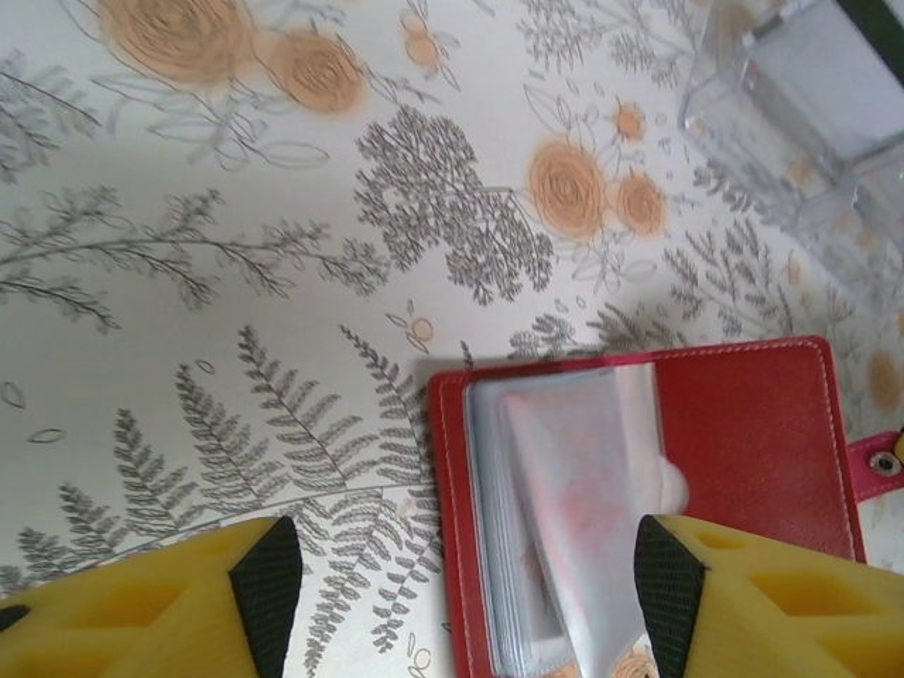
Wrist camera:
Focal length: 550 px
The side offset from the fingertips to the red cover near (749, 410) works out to 10.8 cm right.
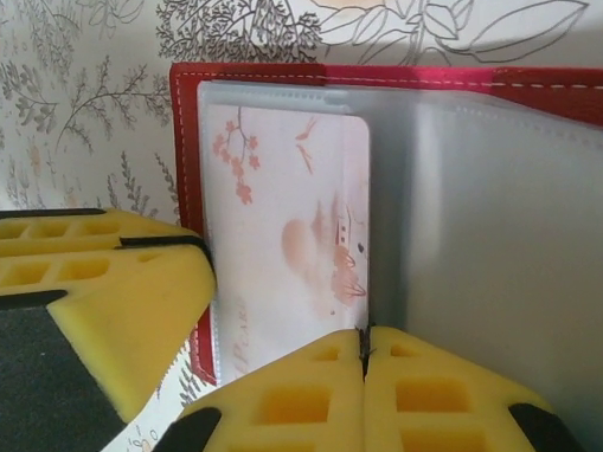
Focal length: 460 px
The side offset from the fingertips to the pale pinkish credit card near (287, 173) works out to 1.6 cm left.
